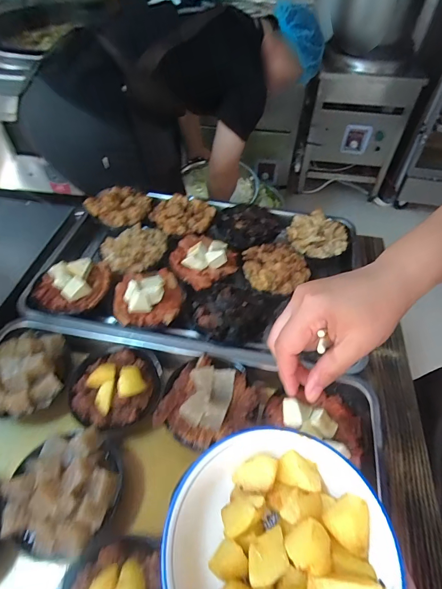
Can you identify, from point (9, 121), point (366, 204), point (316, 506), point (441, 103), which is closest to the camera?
point (316, 506)

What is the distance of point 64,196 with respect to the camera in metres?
1.618

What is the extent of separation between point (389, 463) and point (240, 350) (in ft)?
0.865

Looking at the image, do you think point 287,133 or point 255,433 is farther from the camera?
point 287,133

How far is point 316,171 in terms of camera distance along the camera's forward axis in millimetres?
2131

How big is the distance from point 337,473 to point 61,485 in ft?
1.032

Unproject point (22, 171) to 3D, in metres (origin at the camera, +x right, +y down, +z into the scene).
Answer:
(-0.859, -0.532, 1.479)

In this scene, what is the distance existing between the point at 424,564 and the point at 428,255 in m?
0.391

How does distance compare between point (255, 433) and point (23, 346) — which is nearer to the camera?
point (255, 433)

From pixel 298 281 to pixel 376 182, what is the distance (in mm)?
1841

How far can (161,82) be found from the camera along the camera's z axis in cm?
84.8

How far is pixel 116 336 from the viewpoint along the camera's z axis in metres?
0.550

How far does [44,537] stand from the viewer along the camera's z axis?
0.373 metres

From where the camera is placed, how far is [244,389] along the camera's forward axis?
1.602 feet

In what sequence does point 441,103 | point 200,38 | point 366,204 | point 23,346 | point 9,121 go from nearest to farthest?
point 23,346 → point 200,38 → point 9,121 → point 441,103 → point 366,204

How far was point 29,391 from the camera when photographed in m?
0.468

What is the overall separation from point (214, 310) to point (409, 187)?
1972mm

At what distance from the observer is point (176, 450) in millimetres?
488

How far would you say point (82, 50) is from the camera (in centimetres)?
70.9

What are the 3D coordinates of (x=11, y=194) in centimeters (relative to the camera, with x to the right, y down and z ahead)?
(-95.0, -45.4, 155.2)

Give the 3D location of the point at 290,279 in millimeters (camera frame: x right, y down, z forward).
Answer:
(127, -28, 622)

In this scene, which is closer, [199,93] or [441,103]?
[199,93]

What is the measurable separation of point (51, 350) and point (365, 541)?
1.455 feet
